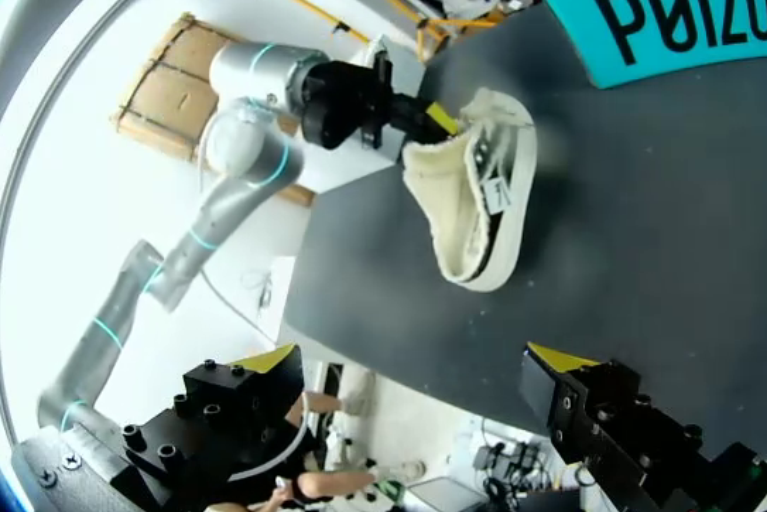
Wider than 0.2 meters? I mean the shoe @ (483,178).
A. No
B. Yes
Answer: A
